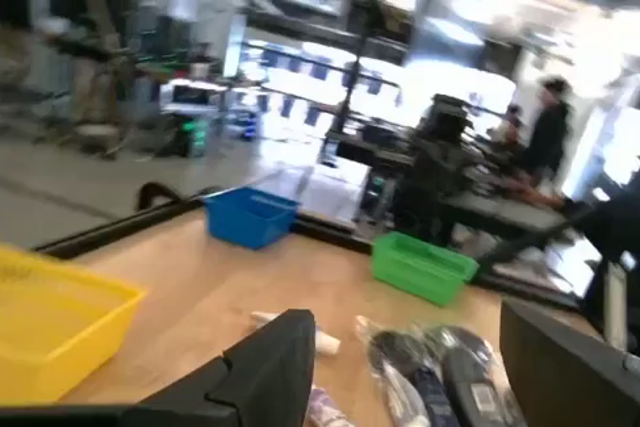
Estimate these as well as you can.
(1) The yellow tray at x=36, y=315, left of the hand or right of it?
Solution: For the yellow tray at x=36, y=315, it's left.
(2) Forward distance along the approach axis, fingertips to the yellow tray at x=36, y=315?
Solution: Something like 22 cm.
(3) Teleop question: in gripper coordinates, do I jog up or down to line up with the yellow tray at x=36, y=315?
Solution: You'd move down.
